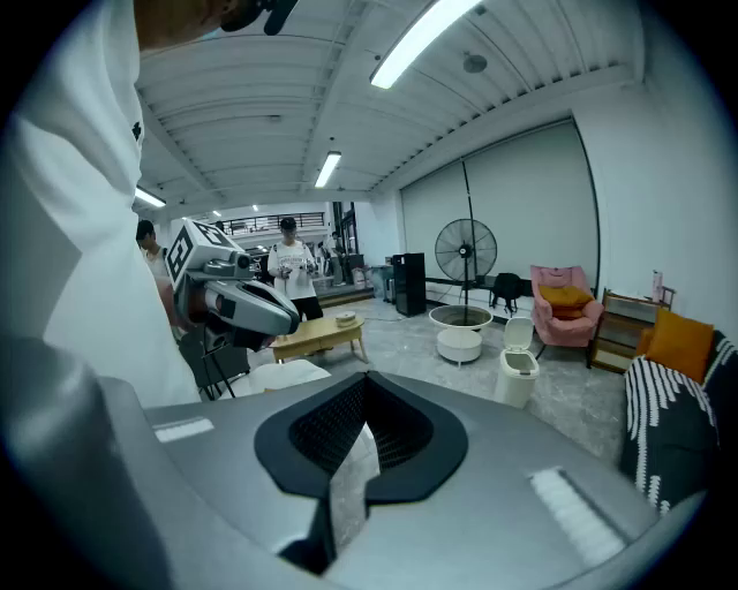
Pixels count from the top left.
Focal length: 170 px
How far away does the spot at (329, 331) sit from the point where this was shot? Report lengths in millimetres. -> 1555
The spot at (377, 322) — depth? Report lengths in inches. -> 112
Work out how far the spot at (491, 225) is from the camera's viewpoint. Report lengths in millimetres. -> 2205
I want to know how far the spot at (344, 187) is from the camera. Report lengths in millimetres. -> 3984
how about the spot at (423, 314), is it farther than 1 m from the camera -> Yep.
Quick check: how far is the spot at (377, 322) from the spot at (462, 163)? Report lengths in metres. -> 3.03
